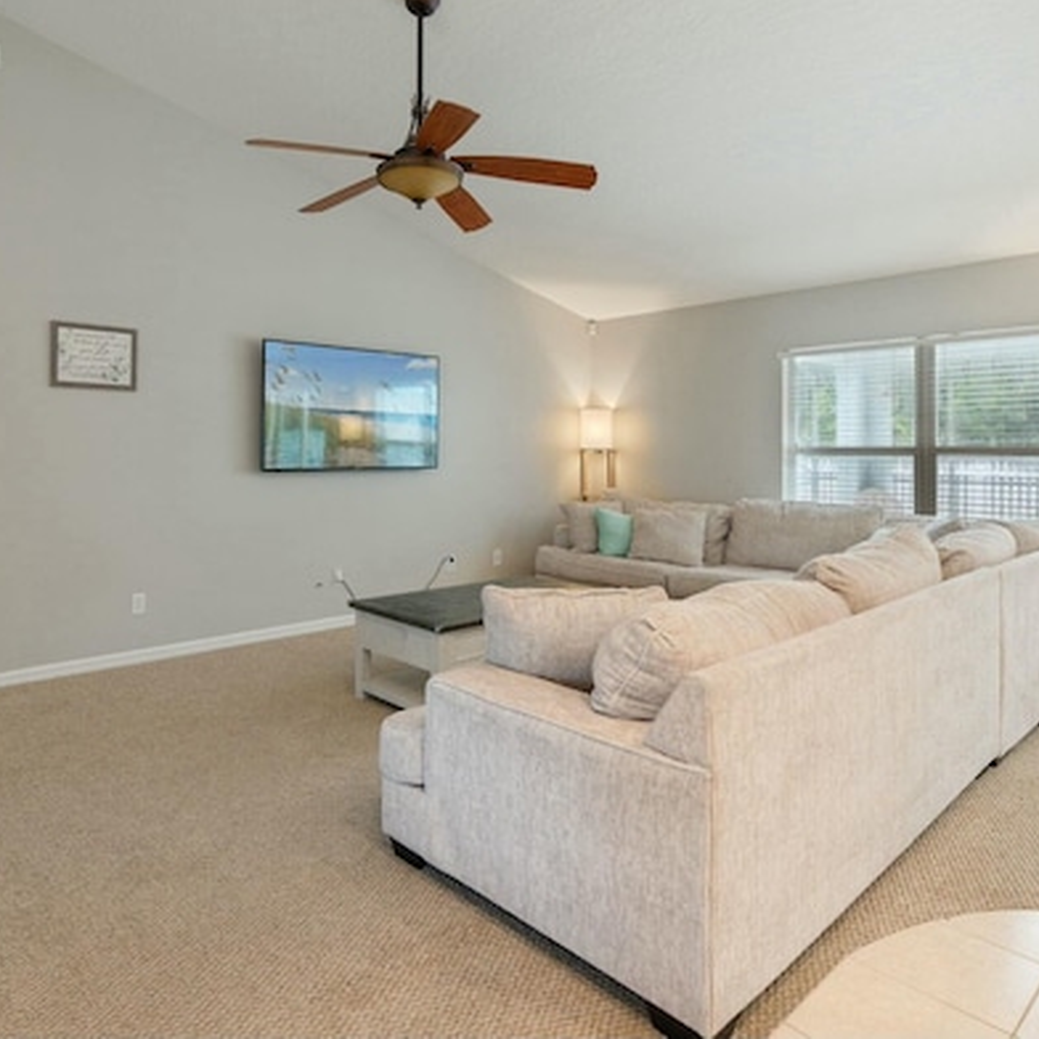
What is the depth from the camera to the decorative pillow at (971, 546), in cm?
294.1
